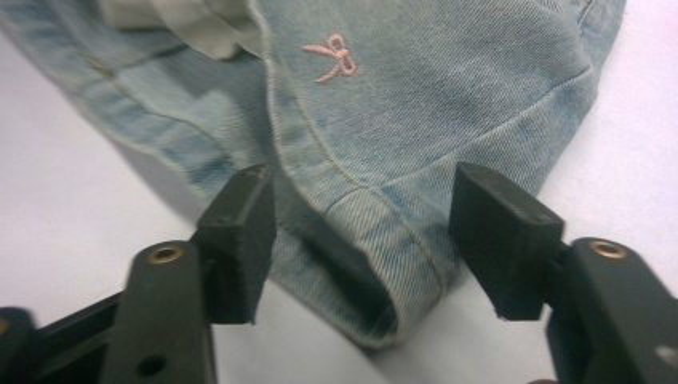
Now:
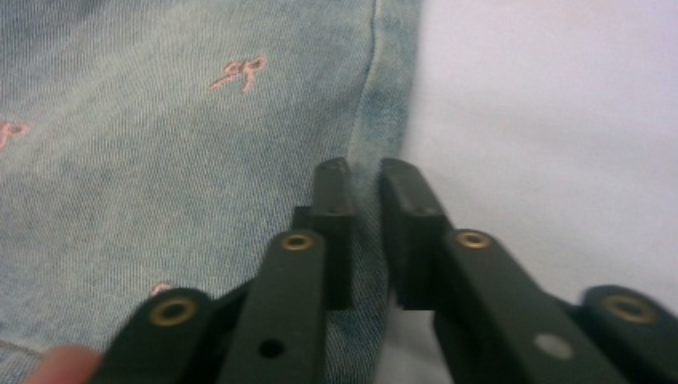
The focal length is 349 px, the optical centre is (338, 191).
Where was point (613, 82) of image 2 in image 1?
out of view
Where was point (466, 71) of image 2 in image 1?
[677, 150]
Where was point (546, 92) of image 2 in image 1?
out of view
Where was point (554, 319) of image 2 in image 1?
on the gripper
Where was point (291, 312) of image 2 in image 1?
on the gripper
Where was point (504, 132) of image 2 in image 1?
out of view
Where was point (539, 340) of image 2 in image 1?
on the gripper
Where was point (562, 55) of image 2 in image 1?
out of view
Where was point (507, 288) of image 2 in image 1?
on the gripper
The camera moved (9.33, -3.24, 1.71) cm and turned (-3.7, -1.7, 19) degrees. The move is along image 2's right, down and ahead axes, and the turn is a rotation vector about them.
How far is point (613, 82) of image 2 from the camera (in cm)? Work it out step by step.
Same point in image 1: out of view, so can't triangulate
Estimated depth ~ 12.2 cm
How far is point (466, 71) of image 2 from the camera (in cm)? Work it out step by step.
Same point in image 1: (677, 150)
Lens distortion: small
Corrected for the turn = (677, 150) rotated by (3.7, 1.7, -19) degrees = (667, 10)
Disparity in x = 667 - 466 = 201 px
Pixels from centre = 667 - 338 = 329 px
Depth = (focal length * move right - pixels from centre * move ahead) / disparity = (349 * 9.33 - 329 * 1.71) / 201 = (3256.17 - 562.59) / 201 = 2693.58 / 201 = 13.4 cm
